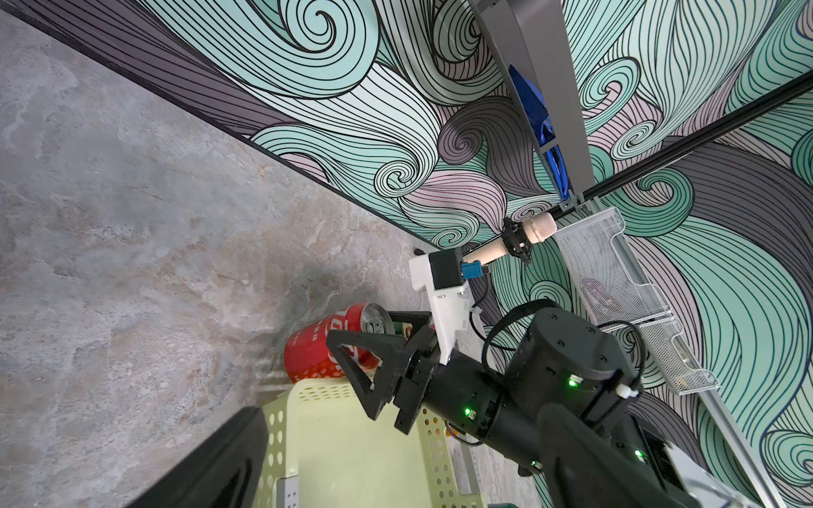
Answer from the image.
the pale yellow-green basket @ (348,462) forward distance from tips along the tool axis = 13.8 centimeters
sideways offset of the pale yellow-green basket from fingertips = 6.3 centimeters left
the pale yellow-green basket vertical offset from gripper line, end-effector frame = 26.7 centimeters down
